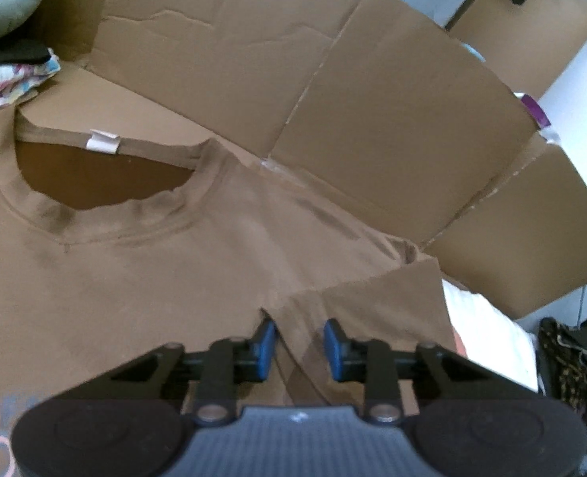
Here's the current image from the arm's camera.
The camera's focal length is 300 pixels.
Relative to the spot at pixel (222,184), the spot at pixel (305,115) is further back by 0.070 m.
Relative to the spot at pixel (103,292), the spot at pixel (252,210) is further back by 0.082 m.
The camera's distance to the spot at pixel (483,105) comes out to 0.212 m.
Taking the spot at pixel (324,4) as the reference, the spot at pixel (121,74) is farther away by 0.081 m.
